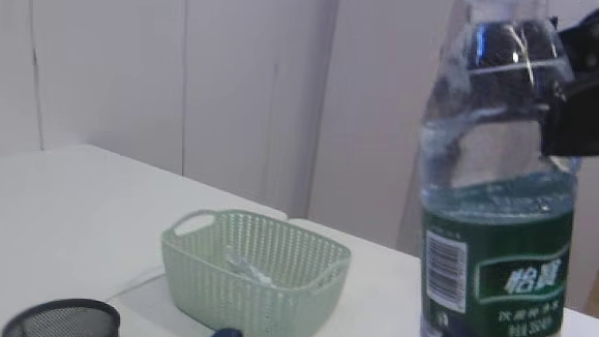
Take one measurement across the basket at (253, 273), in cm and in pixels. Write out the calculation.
True span ~ 21.1 cm
Edges: (161, 243), (333, 308)
Span in pixels = sqrt((333 - 161)**2 + (308 - 243)**2) = 184 px
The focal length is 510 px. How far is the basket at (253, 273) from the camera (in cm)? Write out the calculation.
Distance from the camera = focal length * true span / span in pixels = 510 * 21.1 / 184 = 58.5 cm
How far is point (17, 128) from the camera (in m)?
1.03
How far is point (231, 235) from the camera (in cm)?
69.2
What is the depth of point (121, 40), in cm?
115.9
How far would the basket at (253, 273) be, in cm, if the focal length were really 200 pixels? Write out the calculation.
Distance from the camera = focal length * true span / span in pixels = 200 * 21.1 / 184 = 22.9 cm
